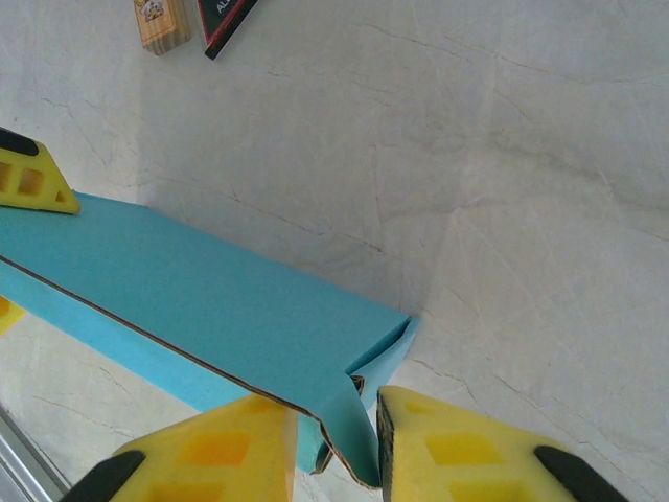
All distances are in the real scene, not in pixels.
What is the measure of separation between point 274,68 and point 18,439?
0.348 m

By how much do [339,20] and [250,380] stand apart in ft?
0.733

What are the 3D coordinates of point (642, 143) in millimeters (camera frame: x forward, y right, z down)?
(190, 146, -51)

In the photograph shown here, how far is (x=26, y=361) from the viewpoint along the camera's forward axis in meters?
0.322

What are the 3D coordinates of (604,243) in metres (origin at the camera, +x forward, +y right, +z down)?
(0.195, 0.131, -0.004)

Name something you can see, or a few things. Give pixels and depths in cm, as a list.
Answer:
- small wooden block [161,23]: 26.0 cm
- box [209,304]: 12.1 cm

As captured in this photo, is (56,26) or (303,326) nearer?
(303,326)

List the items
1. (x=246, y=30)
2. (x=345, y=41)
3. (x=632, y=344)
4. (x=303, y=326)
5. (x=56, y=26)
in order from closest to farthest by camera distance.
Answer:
(x=303, y=326) → (x=632, y=344) → (x=345, y=41) → (x=246, y=30) → (x=56, y=26)

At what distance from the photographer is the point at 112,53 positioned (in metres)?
0.292

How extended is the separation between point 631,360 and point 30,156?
26.8 cm

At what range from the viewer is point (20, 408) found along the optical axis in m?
0.325

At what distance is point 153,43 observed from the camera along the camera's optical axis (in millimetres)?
265

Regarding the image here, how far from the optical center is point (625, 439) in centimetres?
19.2

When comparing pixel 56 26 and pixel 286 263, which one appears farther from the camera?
pixel 56 26

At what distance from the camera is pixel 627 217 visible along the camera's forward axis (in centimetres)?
19.1

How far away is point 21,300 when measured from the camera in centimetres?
14.0

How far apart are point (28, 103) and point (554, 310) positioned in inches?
15.57

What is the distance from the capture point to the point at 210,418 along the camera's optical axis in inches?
2.95
